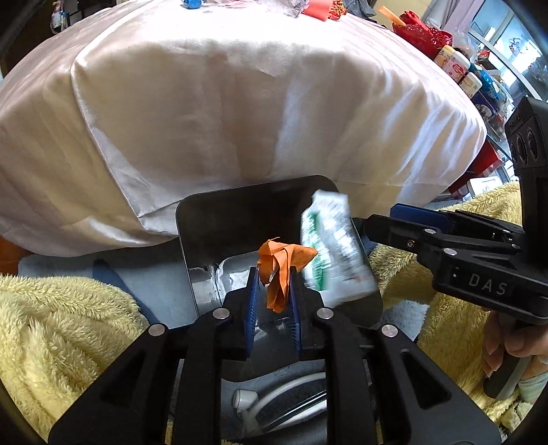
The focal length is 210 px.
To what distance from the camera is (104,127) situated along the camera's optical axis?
0.114 metres

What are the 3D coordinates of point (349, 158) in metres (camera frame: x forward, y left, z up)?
(0.237, -0.090, 0.075)

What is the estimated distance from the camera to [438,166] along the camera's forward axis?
0.281 metres

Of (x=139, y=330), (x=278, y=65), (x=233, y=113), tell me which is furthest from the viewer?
(x=139, y=330)

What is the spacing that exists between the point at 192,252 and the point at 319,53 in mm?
203

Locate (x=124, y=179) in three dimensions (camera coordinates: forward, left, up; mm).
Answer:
(168, 149, 40)

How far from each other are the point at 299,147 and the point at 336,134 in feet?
0.134

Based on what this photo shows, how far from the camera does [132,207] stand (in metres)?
0.201

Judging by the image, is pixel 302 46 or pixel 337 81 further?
pixel 337 81

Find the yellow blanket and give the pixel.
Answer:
[68,335]

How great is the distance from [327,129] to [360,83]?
0.194 ft

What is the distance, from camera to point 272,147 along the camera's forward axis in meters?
0.196

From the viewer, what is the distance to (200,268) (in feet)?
0.616

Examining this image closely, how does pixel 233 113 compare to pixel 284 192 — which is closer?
pixel 233 113

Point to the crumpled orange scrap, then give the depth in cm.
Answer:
(281,264), 11.1 cm

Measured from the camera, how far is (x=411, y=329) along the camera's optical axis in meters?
0.439

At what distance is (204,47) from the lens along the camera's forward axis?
0.310 feet

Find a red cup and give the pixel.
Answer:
(317, 7)

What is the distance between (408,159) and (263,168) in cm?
20.6

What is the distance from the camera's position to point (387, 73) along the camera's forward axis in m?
0.134
